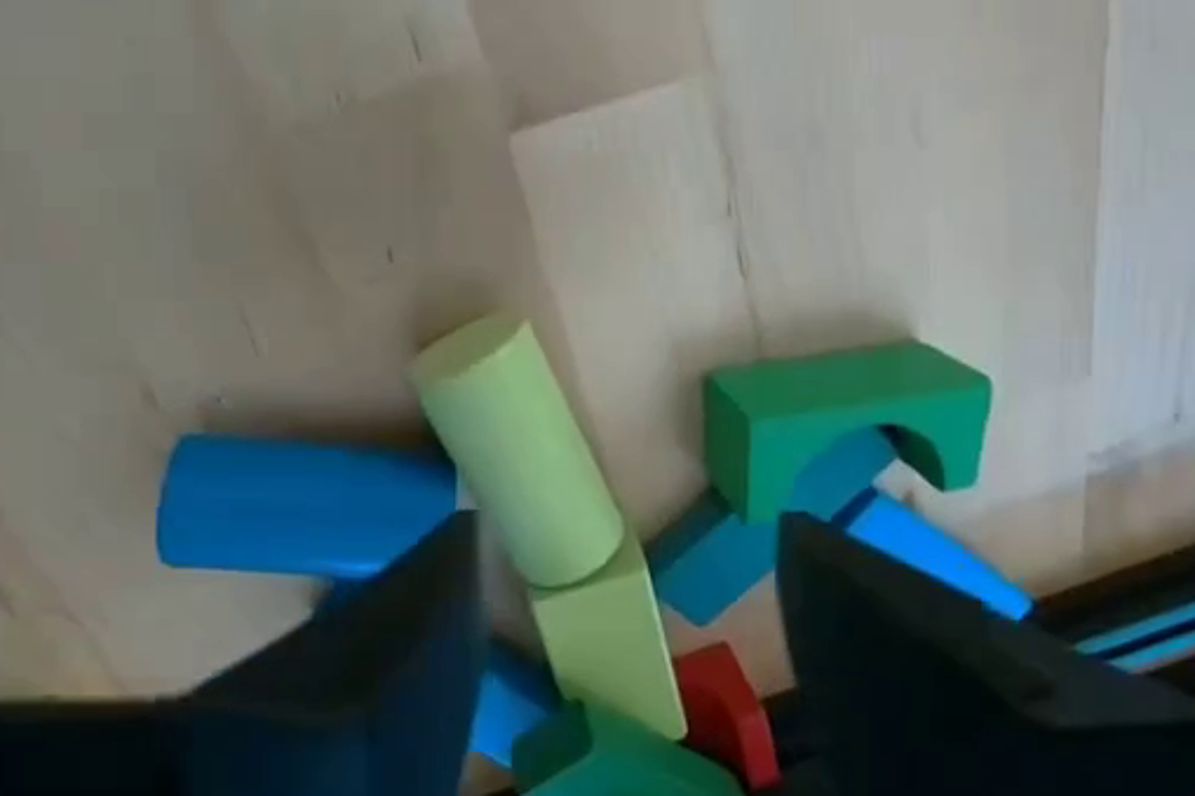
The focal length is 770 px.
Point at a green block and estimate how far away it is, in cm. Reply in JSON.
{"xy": [785, 407], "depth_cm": 17.9}
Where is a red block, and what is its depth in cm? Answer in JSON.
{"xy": [721, 703], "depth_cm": 22.1}
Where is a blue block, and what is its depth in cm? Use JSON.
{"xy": [278, 506], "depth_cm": 16.5}
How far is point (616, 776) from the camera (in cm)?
19.1
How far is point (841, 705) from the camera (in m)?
0.083
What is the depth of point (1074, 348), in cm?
21.1
